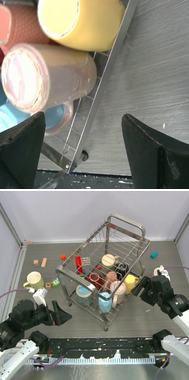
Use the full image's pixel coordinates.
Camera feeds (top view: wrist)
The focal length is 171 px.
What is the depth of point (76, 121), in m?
0.379
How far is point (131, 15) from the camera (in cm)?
23.3
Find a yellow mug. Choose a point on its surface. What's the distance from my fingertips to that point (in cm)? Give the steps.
Where the fingertips would meet: at (83, 117), depth ≈ 14.9 cm
Yellow mug: at (83, 19), depth ≈ 16.9 cm
Ahead = object depth - fingertip depth = 16.9 - 14.9 = 2.0 cm
Right of the fingertips ≈ 0.0 cm
Down from the fingertips ≈ -9.4 cm
Total distance = sqrt(ahead^2 + right^2 + down^2) = sqrt(2.0^2 + 0.0^2 + (-9.4)^2) = 9.6 cm
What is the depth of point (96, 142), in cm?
36.5
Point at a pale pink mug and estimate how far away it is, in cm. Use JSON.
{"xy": [47, 76], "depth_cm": 18.7}
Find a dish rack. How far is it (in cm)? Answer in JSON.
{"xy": [110, 69], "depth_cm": 24.9}
